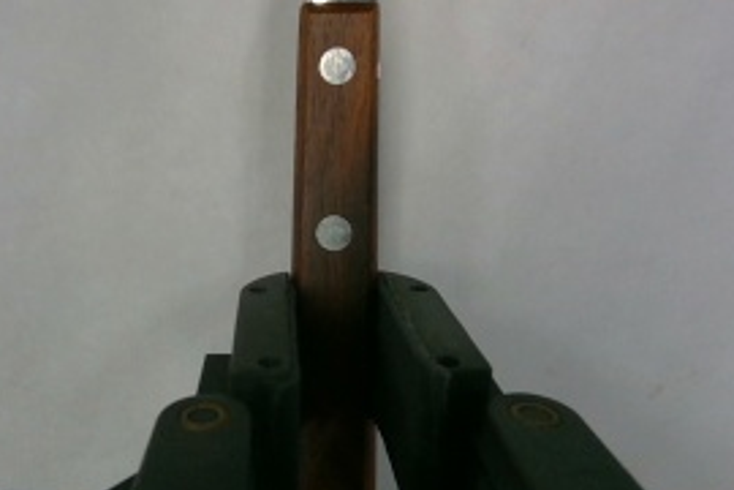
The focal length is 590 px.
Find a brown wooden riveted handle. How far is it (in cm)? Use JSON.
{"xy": [335, 156], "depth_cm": 8.9}
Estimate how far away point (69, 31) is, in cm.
11.3
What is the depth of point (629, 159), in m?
0.110
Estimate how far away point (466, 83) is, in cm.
11.0
